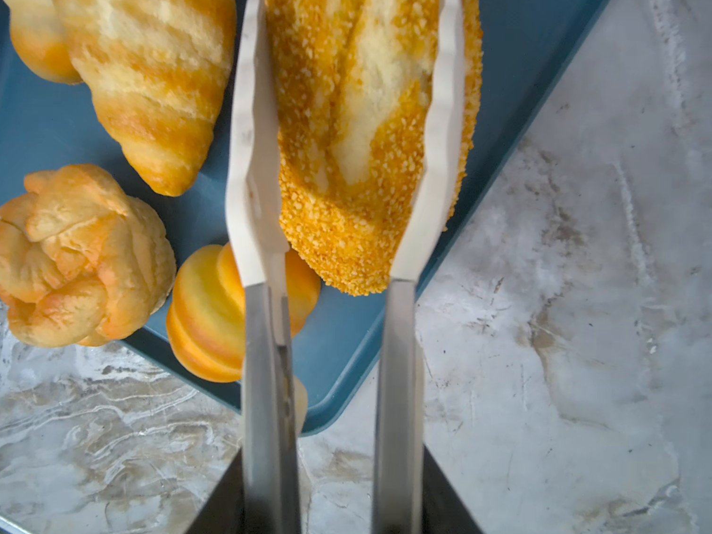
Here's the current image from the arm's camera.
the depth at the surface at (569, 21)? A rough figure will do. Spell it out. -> one hundred sixty-two millimetres
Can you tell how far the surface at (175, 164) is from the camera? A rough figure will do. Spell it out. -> one hundred forty millimetres
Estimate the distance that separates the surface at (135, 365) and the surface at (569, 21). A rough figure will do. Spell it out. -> three hundred thirteen millimetres
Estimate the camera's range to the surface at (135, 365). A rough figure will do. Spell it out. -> two hundred six millimetres
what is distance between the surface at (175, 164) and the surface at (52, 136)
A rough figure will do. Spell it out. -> one hundred two millimetres
